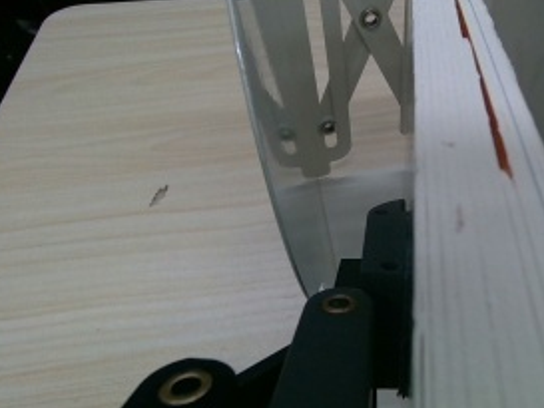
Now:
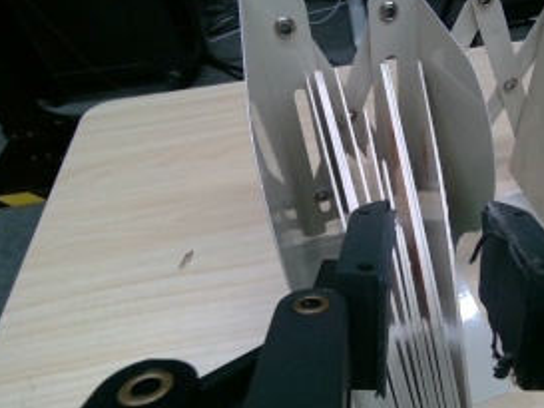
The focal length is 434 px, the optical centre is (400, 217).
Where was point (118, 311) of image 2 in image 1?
[72, 251]
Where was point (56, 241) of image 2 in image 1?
[2, 163]
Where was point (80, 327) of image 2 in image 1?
[24, 268]
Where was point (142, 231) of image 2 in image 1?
[108, 159]
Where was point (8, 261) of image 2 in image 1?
out of view
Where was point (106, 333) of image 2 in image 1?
[56, 277]
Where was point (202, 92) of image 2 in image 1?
[190, 3]
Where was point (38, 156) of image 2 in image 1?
hidden
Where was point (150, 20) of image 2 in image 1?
out of view
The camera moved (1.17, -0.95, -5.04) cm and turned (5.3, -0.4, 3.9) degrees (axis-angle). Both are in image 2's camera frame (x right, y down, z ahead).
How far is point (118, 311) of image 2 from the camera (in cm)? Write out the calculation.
In image 1: (72, 251)
Lens distortion: small
With the camera's turn undone = (72, 251) rotated by (-5.3, 0.4, -3.9) degrees = (77, 314)
Parallax in x = 77 - 118 = -41 px
Pixels from centre = 77 - 400 = -323 px
Depth = (focal length * move right - pixels from centre * move ahead) / parallax = (434 * 1.17 - (-323) * (-5.04)) / (-41) = (507.78 - 1627.92) / (-41) = -1120.14 / (-41) = 27.3 cm
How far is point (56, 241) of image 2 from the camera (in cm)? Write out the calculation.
In image 1: (2, 163)
Lens distortion: small
With the camera's turn undone = (2, 163) rotated by (-5.3, 0.4, -3.9) degrees = (8, 230)
Parallax in x = 8 - 56 = -48 px
Pixels from centre = 8 - 400 = -392 px
Depth = (focal length * move right - pixels from centre * move ahead) / parallax = (434 * 1.17 - (-392) * (-5.04)) / (-48) = (507.78 - 1975.68) / (-48) = -1467.9 / (-48) = 30.6 cm
